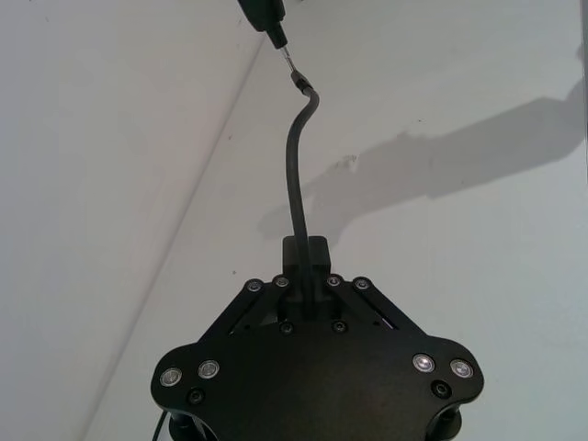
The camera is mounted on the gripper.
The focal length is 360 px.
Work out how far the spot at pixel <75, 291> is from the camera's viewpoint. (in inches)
18.8 inches.

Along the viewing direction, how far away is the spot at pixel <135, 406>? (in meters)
It's roughly 0.442 meters from the lens.

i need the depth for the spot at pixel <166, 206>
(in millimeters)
The spot at pixel <166, 206> sits about 626 millimeters away.

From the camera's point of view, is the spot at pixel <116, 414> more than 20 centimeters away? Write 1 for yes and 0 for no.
1

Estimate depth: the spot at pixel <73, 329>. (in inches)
18.4 inches or so.

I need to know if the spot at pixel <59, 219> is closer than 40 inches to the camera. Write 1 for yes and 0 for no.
1

